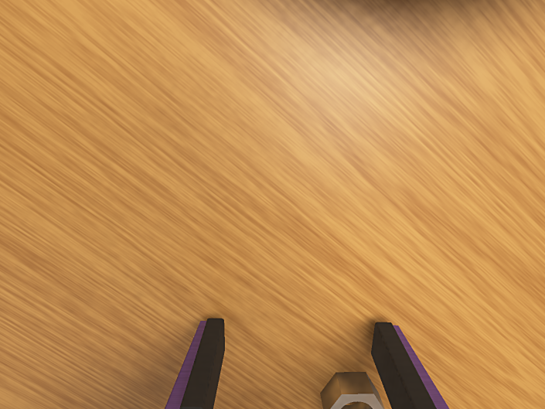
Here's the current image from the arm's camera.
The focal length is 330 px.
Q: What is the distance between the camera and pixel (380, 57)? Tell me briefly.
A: 0.093 m from the camera.
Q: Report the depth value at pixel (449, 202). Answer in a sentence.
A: The camera is 0.105 m from pixel (449, 202).
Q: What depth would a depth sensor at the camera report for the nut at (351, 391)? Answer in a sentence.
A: I'd say 0.114 m.
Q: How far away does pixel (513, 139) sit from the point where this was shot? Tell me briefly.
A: 0.100 m or so.
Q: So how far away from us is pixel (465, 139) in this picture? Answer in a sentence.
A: That's 0.100 m.
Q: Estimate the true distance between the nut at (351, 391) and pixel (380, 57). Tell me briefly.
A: Close to 0.108 m.
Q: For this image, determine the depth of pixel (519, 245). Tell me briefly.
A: 0.110 m or so.
